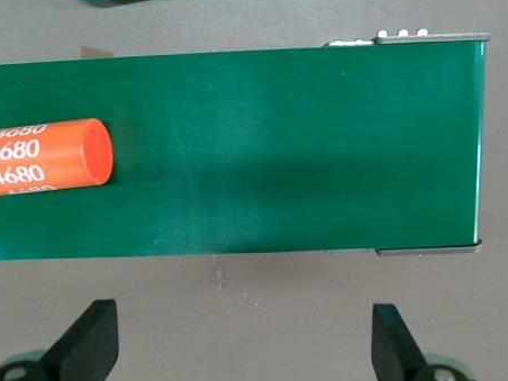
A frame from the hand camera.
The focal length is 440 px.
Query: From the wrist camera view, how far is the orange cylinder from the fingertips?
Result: From the fingertips, the distance to the orange cylinder comes to 0.195 m.
